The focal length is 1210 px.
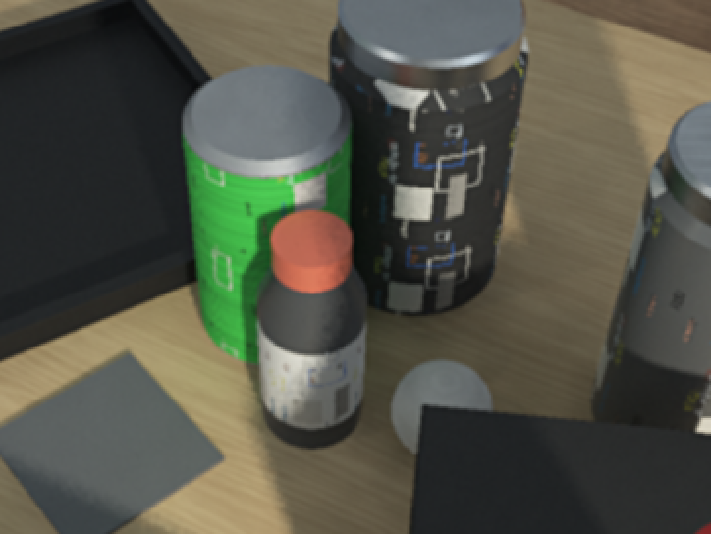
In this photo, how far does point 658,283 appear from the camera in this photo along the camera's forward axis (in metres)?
0.437

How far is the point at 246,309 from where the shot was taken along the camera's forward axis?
509 mm

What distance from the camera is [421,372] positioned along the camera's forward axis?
1.613 ft

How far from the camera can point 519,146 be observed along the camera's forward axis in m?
0.646

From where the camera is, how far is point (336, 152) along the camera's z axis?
1.520 feet

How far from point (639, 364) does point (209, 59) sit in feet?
1.093

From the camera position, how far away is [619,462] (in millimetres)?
399

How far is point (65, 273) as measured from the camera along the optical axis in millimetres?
572

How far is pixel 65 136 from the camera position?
63.9 centimetres

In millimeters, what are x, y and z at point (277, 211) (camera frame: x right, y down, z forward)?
(-30, -22, 466)

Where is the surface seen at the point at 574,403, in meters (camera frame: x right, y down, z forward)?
(0.096, 0.060, 0.531)

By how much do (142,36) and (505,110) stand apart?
292 millimetres

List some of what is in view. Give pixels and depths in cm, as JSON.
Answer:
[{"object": "tile", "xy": [105, 452], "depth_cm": 50.4}, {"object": "can", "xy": [256, 181], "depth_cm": 45.4}]
